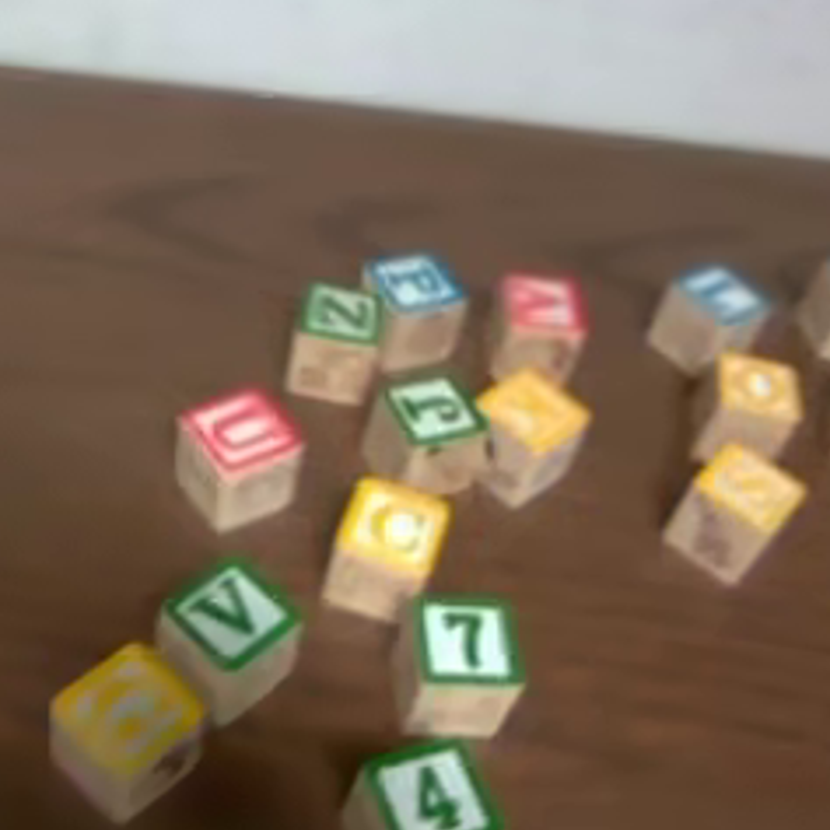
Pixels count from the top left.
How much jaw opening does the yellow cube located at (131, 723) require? About 1.6 inches.
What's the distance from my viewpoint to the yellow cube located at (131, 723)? About 11.8 inches.
